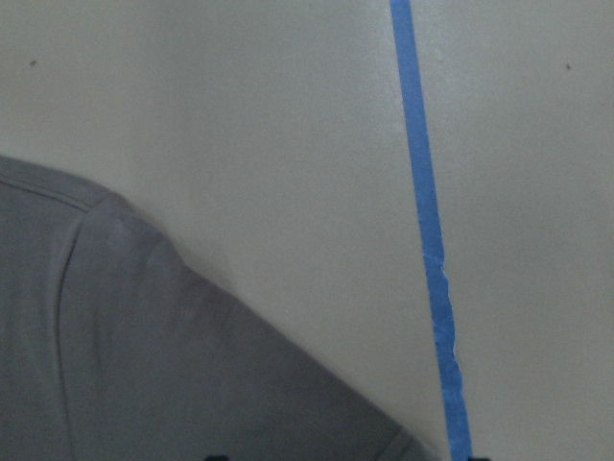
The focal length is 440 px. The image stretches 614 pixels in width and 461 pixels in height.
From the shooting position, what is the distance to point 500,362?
0.682 ft

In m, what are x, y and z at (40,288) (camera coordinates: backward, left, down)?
(-0.247, 0.149, 0.033)

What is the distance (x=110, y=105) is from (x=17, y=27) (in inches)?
3.36

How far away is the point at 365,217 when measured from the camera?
22.6 cm

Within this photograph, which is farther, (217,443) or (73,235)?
(73,235)

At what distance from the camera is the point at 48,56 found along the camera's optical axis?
266 millimetres

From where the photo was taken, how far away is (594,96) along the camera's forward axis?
0.712 feet

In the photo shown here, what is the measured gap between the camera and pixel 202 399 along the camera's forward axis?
22.6cm

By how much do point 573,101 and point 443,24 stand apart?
0.076 meters

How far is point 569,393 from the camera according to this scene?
0.202 meters

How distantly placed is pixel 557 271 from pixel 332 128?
13.1cm

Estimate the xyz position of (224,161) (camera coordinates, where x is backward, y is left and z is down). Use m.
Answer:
(-0.241, 0.046, -0.037)

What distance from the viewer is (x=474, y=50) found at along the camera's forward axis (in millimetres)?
228

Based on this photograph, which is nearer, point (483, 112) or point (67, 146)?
point (483, 112)

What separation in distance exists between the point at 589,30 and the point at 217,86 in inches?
7.66

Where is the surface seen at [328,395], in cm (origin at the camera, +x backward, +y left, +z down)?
(-21.8, -1.0, 8.1)

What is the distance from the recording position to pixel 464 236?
218 mm

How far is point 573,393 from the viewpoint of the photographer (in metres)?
0.202

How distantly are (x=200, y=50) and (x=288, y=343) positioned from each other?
0.169 meters

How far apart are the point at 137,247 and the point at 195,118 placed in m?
0.078

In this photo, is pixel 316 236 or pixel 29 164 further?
pixel 29 164
